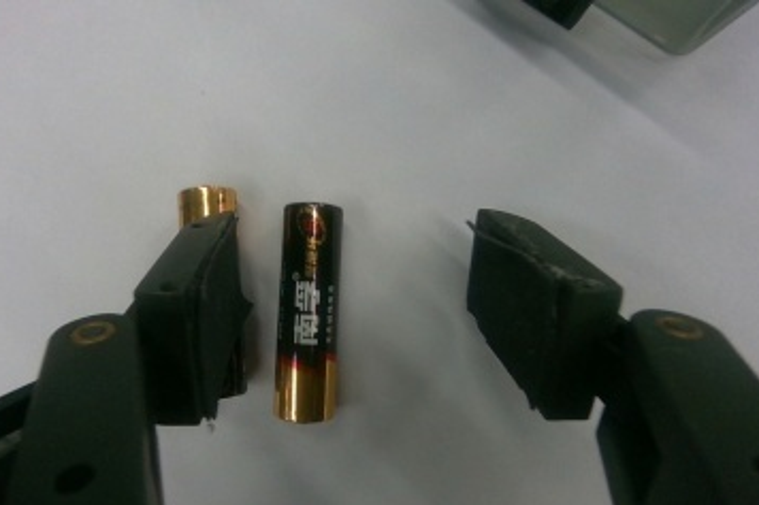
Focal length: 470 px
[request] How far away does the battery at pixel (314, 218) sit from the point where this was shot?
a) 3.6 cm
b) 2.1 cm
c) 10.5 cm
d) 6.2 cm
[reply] c)
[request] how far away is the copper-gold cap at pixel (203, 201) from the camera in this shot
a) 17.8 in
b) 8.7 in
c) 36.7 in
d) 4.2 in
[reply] d)
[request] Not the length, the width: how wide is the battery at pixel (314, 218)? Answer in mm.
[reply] 13 mm.
